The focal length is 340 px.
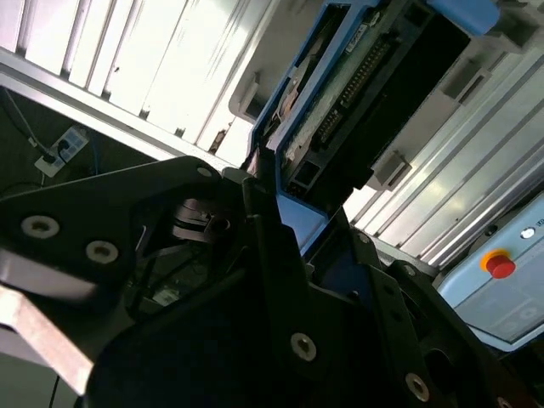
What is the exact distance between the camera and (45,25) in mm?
303

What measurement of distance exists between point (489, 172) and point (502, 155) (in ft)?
0.08

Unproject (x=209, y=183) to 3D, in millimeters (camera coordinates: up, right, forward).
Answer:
(6, -20, 109)

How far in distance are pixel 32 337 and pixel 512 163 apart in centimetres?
47.8

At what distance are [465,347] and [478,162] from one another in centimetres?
36.4

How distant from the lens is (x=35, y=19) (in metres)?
0.30

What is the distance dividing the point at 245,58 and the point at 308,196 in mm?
237

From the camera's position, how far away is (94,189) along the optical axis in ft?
0.27

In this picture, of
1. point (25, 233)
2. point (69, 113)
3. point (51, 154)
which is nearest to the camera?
point (25, 233)

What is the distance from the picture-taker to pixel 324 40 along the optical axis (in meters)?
0.18

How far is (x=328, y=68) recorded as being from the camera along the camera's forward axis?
13.7 cm

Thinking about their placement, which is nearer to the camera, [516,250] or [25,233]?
[25,233]

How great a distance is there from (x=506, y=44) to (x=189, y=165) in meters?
0.31

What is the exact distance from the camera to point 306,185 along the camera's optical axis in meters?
0.13

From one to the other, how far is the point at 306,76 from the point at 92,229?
0.455 ft

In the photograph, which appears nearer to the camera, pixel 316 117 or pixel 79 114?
pixel 316 117

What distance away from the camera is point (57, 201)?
0.244 feet

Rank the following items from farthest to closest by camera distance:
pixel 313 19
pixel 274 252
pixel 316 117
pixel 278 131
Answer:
pixel 313 19
pixel 278 131
pixel 316 117
pixel 274 252

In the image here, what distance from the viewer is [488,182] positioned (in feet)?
1.34

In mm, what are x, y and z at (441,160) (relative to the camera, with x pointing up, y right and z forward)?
(48, 199, 390)

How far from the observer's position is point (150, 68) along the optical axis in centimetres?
32.6

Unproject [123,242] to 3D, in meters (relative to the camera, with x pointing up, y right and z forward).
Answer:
(-0.009, -0.032, 0.073)

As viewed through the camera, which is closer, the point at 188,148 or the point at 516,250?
the point at 188,148
